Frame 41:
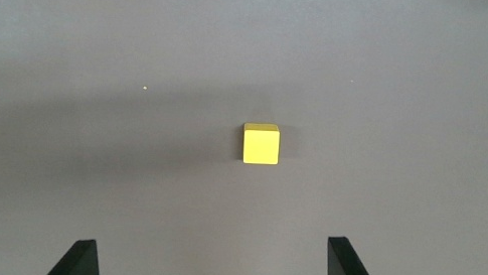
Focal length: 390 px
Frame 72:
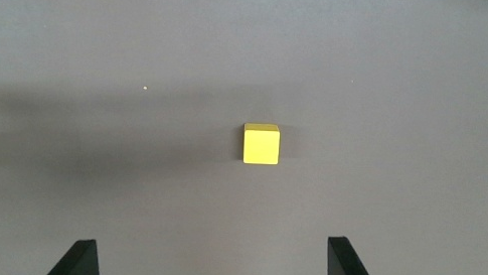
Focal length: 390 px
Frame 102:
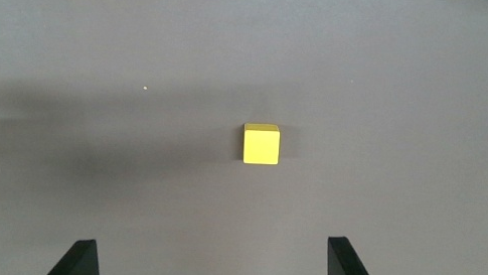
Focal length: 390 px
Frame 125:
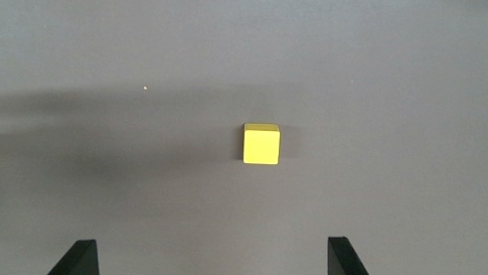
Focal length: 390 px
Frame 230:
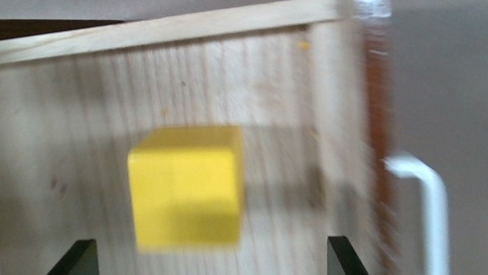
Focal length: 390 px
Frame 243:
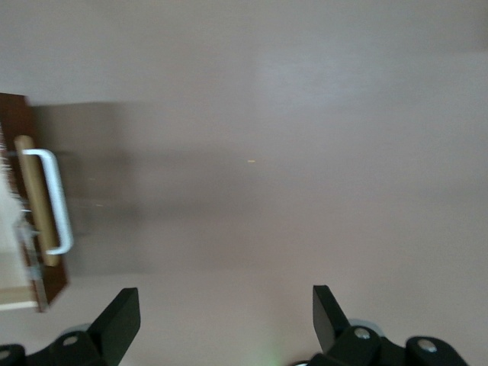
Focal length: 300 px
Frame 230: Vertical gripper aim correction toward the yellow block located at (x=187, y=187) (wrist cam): up
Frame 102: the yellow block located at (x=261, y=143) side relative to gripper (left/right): right
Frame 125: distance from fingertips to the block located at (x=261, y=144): 387 mm
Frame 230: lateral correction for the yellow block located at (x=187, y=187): left
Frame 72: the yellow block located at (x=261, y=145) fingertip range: 387 mm
